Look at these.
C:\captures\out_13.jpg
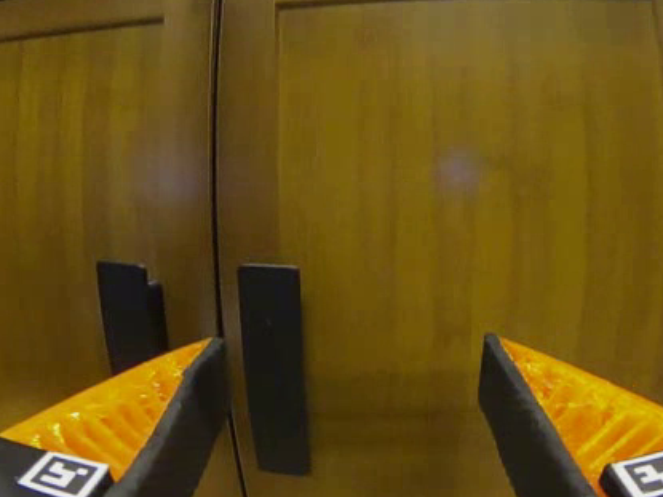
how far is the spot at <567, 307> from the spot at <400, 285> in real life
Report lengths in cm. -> 9.2
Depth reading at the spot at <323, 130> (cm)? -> 25.5
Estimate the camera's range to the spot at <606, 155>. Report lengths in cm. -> 23.4
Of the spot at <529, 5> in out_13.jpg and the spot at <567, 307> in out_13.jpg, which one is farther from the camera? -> spot at <567, 307> in out_13.jpg
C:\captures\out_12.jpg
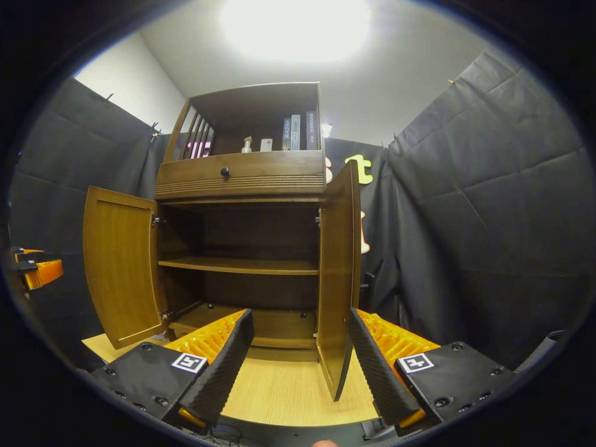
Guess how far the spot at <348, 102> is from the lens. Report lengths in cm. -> 154.8
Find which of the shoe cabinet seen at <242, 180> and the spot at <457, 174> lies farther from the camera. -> spot at <457, 174>
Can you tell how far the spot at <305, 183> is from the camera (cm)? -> 54.4
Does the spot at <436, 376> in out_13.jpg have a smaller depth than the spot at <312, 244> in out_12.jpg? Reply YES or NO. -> YES.
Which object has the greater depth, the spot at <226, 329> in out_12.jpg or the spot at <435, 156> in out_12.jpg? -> spot at <435, 156> in out_12.jpg
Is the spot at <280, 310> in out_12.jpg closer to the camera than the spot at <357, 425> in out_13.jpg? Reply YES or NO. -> NO.
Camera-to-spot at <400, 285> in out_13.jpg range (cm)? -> 26.8
